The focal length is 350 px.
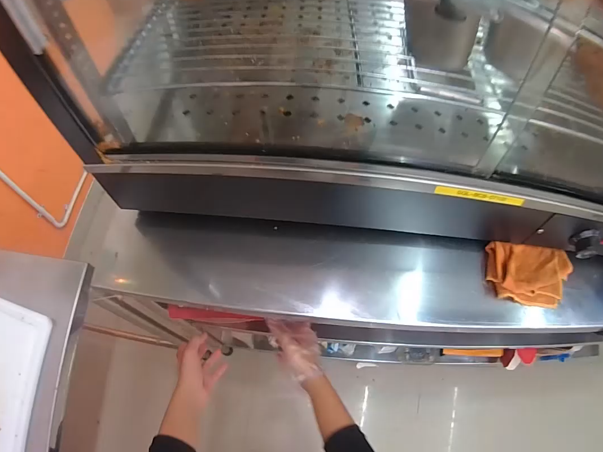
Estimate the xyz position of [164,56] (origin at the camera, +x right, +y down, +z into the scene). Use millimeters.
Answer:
(-193, -251, 439)

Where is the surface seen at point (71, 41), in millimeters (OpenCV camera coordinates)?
(-218, -188, 253)

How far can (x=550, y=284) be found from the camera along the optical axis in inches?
15.90

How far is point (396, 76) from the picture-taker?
1.376ft

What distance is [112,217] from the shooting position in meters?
1.492

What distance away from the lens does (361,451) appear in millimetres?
376

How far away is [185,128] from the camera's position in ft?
1.218

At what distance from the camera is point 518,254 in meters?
0.418

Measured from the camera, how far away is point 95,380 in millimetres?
1030

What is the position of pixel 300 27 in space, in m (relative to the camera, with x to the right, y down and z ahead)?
(0.007, -0.305, 0.474)

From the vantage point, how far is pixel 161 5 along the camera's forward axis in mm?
404

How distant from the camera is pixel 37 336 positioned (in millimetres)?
366
